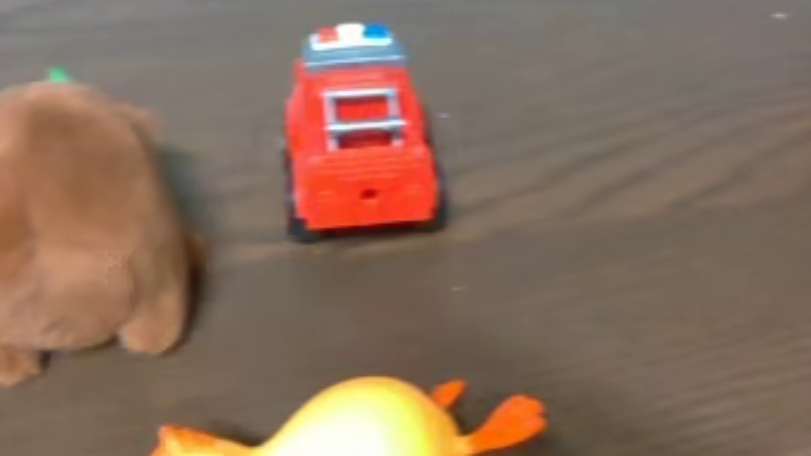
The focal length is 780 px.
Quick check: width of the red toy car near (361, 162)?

2.2 in.

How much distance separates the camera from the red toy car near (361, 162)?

11.3 in.

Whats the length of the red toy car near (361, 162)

3.3 in.

